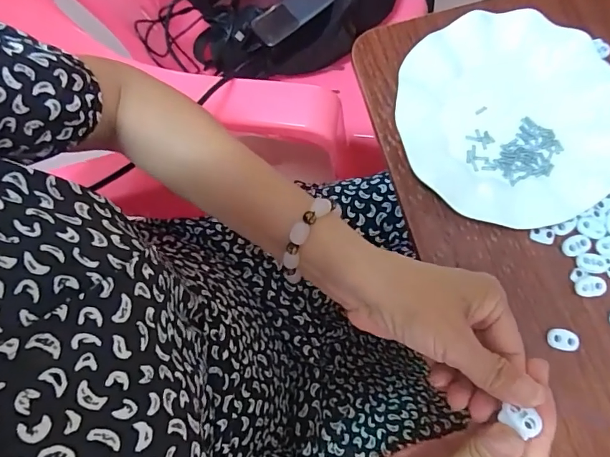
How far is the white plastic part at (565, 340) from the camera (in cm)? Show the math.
Edge pixels: (546, 340), (579, 340)
Actual span ≈ 2.6 cm
Apparent span = 579 - 546 = 33 px
Focal length ≈ 450 px
Depth = focal length · actual span / apparent span = 450 · 2.6 / 33 = 35.5 cm
